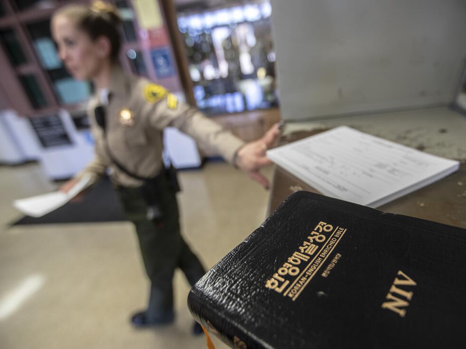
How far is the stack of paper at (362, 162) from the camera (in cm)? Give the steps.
Edge pixels: (267, 152), (458, 168)
Physical span ≈ 34.3 cm
Apparent span = sqrt((458 - 267)^2 + (168 - 152)^2) = 192 px
Focal length ≈ 270 px
Depth = focal length * physical span / apparent span = 270 * 34.3 / 192 = 48.2 cm
